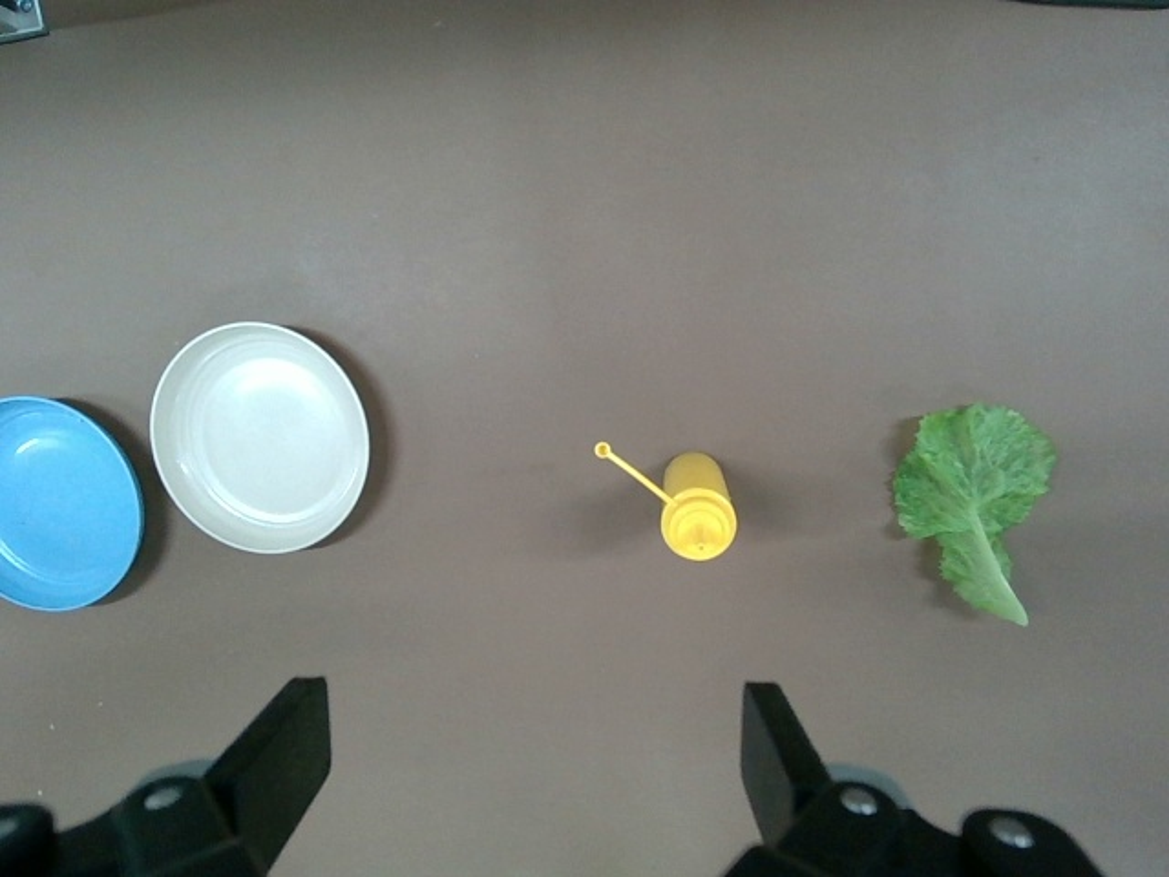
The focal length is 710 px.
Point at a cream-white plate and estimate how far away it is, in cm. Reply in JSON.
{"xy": [258, 415], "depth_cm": 61.1}
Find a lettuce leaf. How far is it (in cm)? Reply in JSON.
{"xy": [976, 470], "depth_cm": 53.7}
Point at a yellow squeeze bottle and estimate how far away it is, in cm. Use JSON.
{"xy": [700, 521], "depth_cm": 43.7}
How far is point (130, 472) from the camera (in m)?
0.619
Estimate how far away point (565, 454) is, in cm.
59.2
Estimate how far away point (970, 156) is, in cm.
52.2
